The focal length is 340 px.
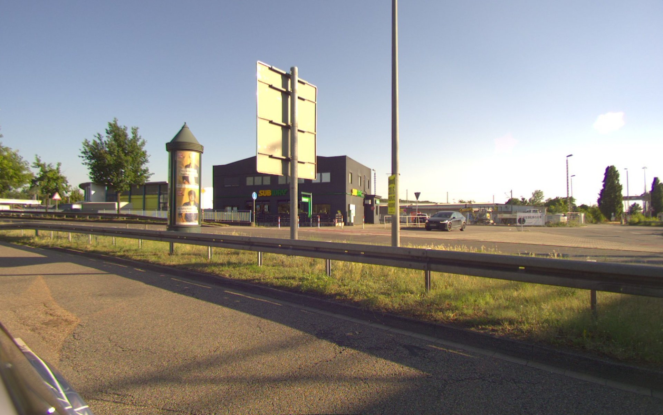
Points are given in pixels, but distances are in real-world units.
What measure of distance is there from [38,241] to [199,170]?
7701mm

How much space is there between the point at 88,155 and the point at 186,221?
2544 cm

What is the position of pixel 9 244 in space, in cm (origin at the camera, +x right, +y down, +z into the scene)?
(-1437, 167, 1565)

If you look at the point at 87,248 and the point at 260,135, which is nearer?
the point at 260,135

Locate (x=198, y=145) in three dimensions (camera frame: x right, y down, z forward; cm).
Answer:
(-614, -284, 1653)

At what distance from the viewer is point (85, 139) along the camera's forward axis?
3375 centimetres

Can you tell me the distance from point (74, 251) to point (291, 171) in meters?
8.30

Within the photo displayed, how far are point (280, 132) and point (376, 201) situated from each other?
3450 centimetres

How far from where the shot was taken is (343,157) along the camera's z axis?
37.1m

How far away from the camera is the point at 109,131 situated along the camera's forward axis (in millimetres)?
34062

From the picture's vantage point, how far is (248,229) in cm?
2644

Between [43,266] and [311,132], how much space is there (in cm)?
852

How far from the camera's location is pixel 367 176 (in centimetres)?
4539

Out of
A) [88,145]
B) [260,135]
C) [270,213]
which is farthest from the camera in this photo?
[270,213]

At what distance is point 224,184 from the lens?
1696 inches

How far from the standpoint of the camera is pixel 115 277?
7.78 meters

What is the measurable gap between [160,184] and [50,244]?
40.5 m

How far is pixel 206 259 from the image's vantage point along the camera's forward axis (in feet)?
29.2

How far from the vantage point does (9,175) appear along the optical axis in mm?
25241

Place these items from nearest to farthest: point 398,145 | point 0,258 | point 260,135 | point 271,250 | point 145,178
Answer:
1. point 271,250
2. point 398,145
3. point 260,135
4. point 0,258
5. point 145,178

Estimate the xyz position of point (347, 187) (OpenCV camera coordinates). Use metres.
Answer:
(2.34, -2.02, 37.46)

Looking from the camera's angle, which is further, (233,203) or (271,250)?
(233,203)

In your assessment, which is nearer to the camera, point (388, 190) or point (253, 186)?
point (388, 190)
